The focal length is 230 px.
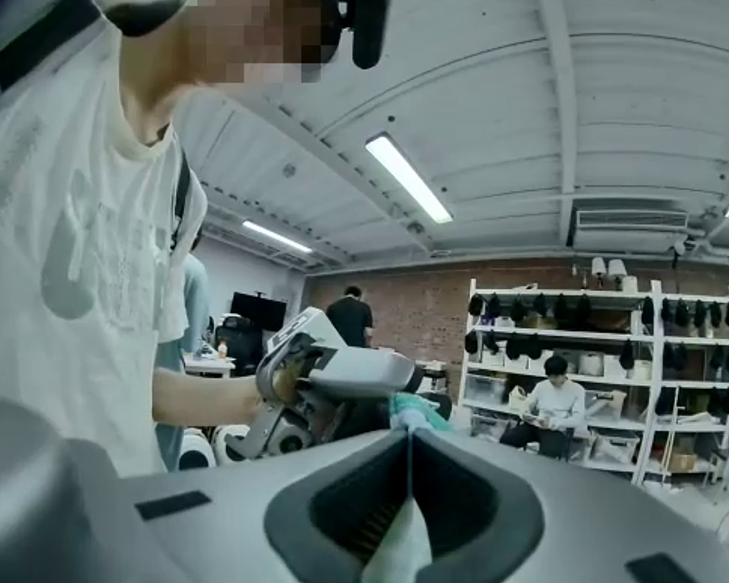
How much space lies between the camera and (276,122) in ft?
5.703

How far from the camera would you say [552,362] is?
140.5 centimetres

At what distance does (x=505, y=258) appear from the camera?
9.284 feet

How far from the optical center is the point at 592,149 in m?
1.175

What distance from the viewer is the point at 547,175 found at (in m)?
1.671

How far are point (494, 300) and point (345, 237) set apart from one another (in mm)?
2823

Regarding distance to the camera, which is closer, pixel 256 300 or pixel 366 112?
pixel 366 112

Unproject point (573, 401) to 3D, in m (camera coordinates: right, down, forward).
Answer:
(1.654, 0.871, 1.209)

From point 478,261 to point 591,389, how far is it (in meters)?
2.281

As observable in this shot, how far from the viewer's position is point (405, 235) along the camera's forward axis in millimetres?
3641

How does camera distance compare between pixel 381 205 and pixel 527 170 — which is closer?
pixel 527 170

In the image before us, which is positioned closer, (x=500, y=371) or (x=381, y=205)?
(x=500, y=371)

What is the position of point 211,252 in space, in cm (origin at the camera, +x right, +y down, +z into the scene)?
(-311.0, -82.9, 436.1)

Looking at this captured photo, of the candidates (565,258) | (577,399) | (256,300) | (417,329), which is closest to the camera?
(577,399)

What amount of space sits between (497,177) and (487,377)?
2131mm

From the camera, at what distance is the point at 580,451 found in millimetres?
1180

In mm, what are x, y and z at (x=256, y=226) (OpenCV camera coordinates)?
(-1711, -1028, 3523)

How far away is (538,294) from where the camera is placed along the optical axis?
1913mm

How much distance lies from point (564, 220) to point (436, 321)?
223.0cm

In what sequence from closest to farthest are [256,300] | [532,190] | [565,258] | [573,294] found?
[573,294]
[532,190]
[565,258]
[256,300]

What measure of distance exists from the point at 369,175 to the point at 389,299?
2173 mm

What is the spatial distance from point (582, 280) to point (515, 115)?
7.118 feet

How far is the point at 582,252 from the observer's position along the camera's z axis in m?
2.041
